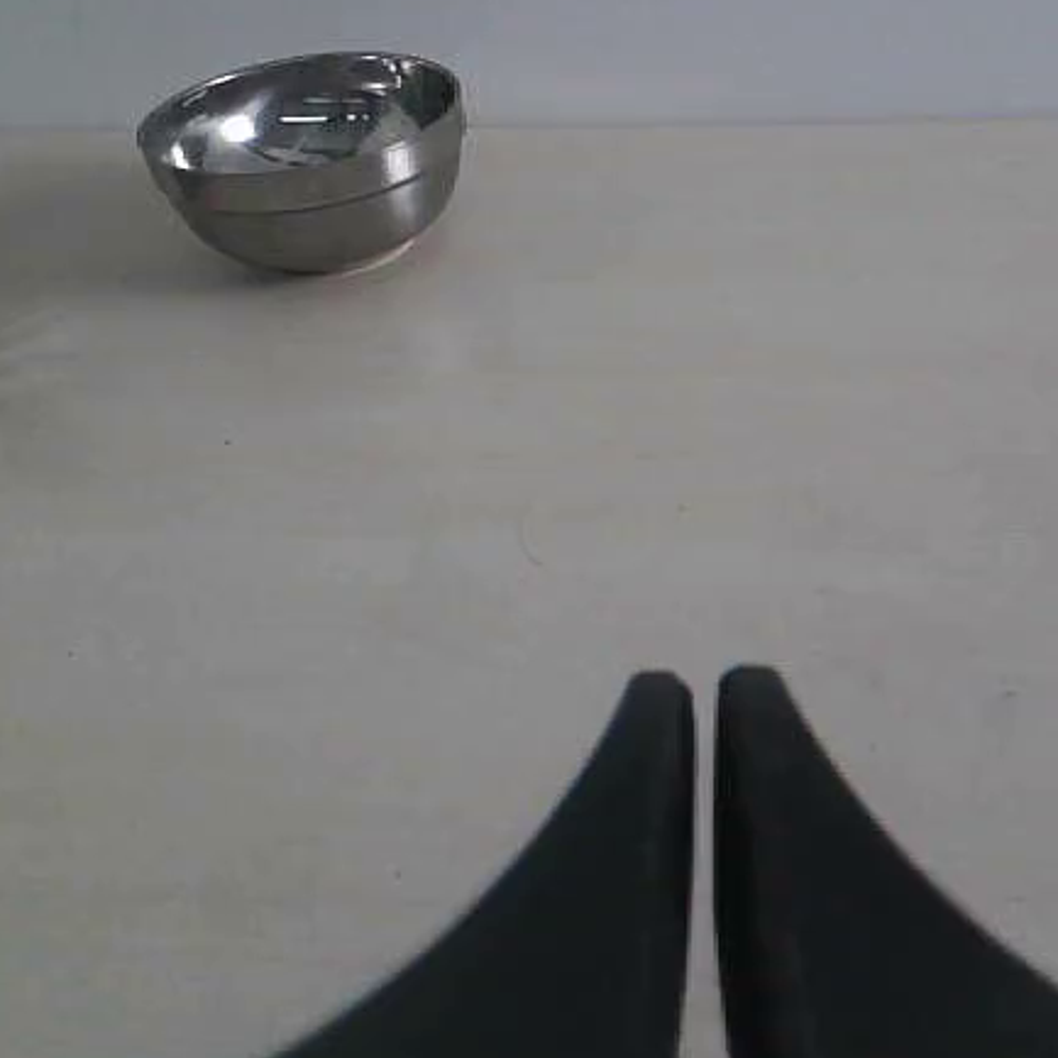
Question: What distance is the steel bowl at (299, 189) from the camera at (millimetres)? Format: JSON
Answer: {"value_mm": 489}

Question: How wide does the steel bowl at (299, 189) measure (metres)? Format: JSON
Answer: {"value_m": 0.123}

